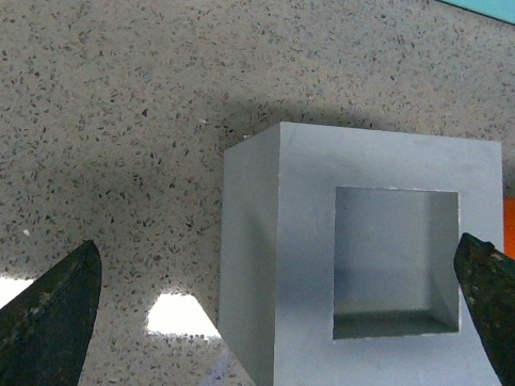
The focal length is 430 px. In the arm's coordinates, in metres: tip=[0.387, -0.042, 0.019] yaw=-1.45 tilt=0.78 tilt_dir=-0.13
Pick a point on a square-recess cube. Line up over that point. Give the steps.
Square-recess cube: at (343, 309)
Spot straight below the gripper: (196, 261)
Offset right in the image ~ 0.042 m
Offset up in the image ~ -0.017 m
Image right, in the arm's axes = (cos(yaw), sin(yaw)) = (cos(-1.45), sin(-1.45)) = (0.121, -0.993)
Image up, in the arm's axes = (-sin(yaw), cos(yaw)) = (0.993, 0.121)
Move = offset right * image right + offset up * image up = 0.042 * (0.121, -0.993) + (-0.017) * (0.993, 0.121) = (-0.012, -0.044) m
New position = tip + move = (0.387, -0.042) + (-0.012, -0.044) = (0.375, -0.086) m
Distance to move = sqrt((-0.012)**2 + (-0.044)**2) = 0.046 m
Already lined up (within 0.02 m)? 0.046 >= 0.02, so no
